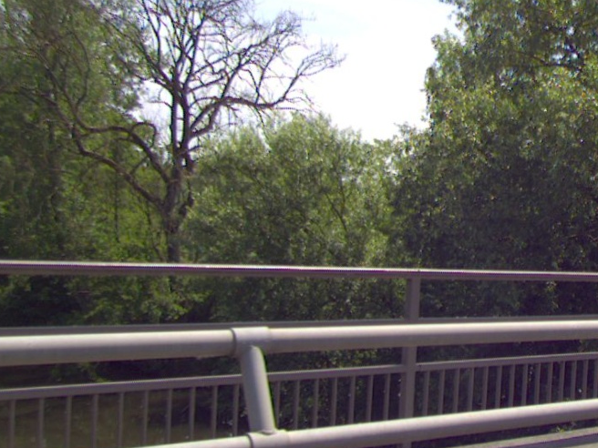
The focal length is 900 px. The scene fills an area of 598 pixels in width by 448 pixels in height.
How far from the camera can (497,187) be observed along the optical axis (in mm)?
20482

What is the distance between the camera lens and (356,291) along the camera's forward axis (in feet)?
89.4

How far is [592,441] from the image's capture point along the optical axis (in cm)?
2369

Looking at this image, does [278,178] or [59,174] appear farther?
[59,174]

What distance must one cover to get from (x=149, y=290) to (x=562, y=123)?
117ft

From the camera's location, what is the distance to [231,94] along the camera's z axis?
4527cm

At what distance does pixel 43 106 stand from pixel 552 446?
31.2 metres

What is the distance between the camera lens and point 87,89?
2082 inches

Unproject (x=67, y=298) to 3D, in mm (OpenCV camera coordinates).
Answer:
(-15421, 4980, 65394)

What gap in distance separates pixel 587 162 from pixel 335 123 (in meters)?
13.6

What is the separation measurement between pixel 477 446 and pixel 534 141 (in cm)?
1521

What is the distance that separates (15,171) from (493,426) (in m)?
26.7

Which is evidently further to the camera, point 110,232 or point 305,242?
point 110,232

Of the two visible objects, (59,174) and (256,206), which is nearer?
(256,206)

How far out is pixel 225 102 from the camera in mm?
44663

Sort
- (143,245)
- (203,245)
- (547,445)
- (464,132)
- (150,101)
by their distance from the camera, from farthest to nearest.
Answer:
(150,101) → (143,245) → (203,245) → (547,445) → (464,132)

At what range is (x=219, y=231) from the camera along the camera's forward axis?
1129 inches

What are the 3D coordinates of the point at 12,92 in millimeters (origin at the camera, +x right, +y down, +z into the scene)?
(-15085, -6763, 53144)

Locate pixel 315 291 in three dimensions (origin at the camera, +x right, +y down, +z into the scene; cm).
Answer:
(59, 204, 2853)

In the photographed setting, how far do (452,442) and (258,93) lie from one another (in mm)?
28072

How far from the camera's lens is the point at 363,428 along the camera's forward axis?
1438 inches

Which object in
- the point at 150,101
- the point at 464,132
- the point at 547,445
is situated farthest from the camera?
the point at 150,101

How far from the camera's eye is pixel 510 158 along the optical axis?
19.4 meters
